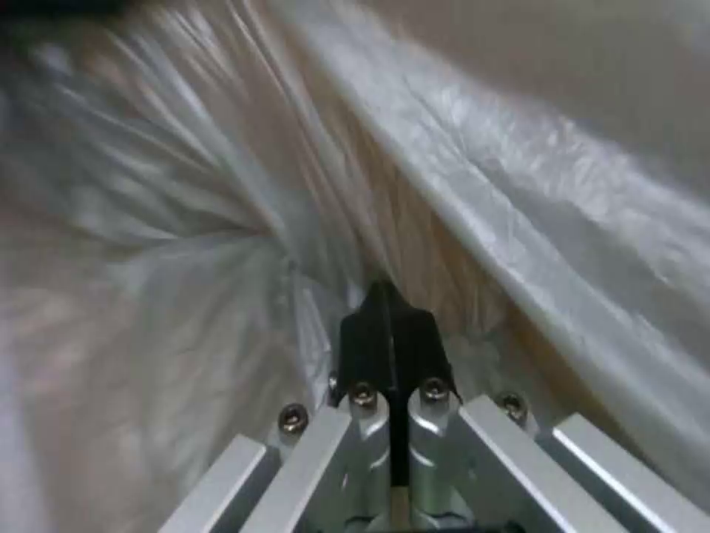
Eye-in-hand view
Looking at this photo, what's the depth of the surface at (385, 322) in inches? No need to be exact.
approx. 4 inches
